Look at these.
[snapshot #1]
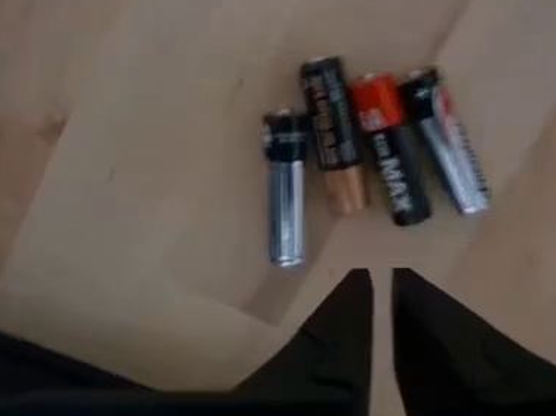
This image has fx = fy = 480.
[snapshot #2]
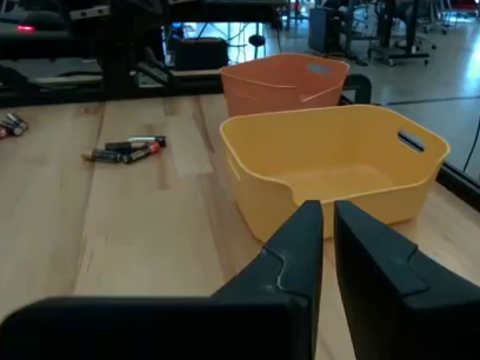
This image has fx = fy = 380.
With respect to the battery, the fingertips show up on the right side of the frame.
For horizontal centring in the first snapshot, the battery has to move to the left.
